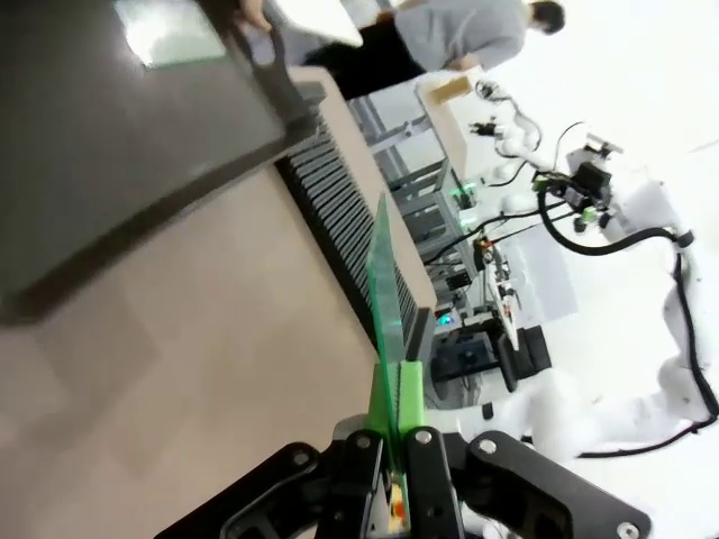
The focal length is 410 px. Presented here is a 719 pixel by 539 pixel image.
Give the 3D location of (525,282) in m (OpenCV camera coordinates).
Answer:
(1.012, 0.042, 2.346)

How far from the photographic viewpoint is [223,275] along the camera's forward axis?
37.5cm

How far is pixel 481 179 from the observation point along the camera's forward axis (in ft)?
10.231

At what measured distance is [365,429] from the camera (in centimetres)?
11.1

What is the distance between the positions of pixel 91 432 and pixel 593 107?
13.491 ft

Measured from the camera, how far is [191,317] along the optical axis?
32.6 centimetres

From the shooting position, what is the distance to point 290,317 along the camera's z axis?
17.67 inches

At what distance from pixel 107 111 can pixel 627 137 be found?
417.0 cm

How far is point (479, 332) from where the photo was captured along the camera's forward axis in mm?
3256

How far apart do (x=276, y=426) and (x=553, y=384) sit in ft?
2.139

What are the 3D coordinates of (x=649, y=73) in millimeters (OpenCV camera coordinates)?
(2710, -1883, 2766)

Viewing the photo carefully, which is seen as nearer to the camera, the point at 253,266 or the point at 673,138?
the point at 253,266

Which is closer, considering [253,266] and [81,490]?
[81,490]

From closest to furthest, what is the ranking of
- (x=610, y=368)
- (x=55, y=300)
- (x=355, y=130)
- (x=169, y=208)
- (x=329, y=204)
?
(x=55, y=300)
(x=169, y=208)
(x=329, y=204)
(x=355, y=130)
(x=610, y=368)

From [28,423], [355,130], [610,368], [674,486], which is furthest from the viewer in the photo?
[610,368]

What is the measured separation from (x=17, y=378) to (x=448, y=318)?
2778 mm

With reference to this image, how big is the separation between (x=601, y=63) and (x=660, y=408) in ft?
11.587

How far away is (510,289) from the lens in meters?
2.465

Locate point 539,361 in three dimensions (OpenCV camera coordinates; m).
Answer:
(1.413, 0.669, 2.930)

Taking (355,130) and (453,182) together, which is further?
(453,182)

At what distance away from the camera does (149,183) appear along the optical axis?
1.023 ft

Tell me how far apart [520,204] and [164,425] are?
88.72 inches

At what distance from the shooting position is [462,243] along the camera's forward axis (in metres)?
2.345
